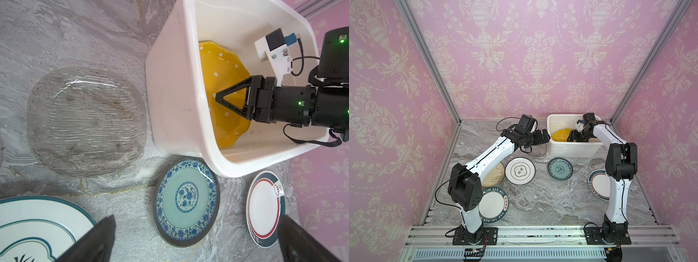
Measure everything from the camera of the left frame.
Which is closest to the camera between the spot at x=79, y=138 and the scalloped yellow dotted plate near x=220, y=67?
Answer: the spot at x=79, y=138
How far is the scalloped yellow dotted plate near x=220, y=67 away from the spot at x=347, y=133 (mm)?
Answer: 231 millimeters
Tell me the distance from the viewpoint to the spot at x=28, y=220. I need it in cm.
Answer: 22.7 centimeters
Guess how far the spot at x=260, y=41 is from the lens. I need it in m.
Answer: 0.262 meters
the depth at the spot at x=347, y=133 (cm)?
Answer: 19.1 centimeters
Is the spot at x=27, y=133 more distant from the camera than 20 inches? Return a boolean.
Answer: false
